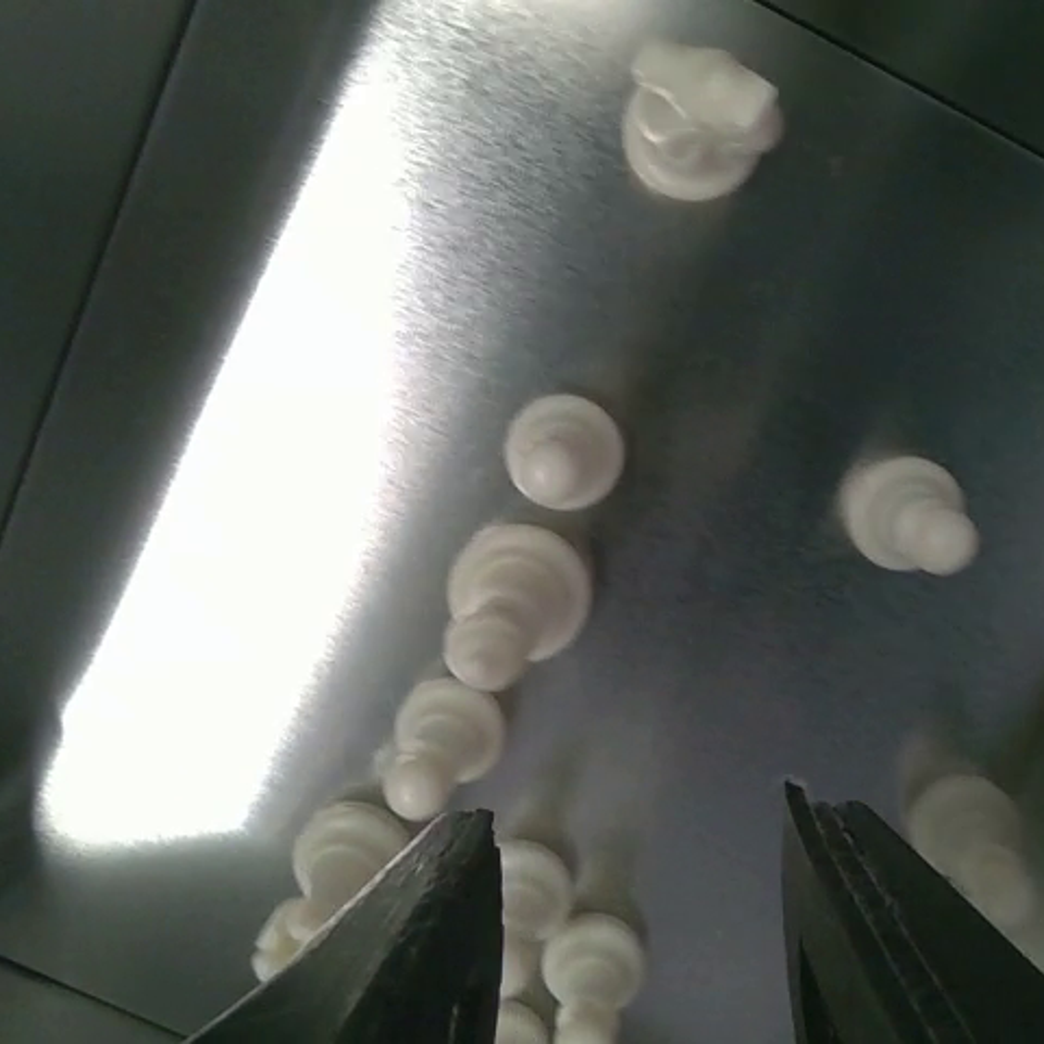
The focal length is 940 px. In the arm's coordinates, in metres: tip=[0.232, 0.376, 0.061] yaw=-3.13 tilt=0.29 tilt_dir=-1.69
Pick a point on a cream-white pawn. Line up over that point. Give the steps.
Cream-white pawn: pixel (520, 588)
Spot straight below the gripper: (654, 705)
Gap right in the picture ≈ -0.018 m
Gap up in the picture ≈ 0.021 m
Picture right, in the arm's axes = (cos(yaw), sin(yaw)) = (cos(-3.13), sin(-3.13)) = (-1.000, -0.012)
Picture up, in the arm's axes = (-sin(yaw), cos(yaw)) = (0.012, -1.000)
Move = gap right × picture right + gap up × picture up = -0.018 × (-1.000, -0.012) + 0.021 × (0.012, -1.000) = (0.018, -0.021) m
Target = tip + move = (0.232, 0.376) + (0.018, -0.021) = (0.250, 0.355) m
Distance to move = √(0.018² + (-0.021)²) = 0.028 m
Lined up before the move (within 0.02 m)? 0.028 ≥ 0.02, so no
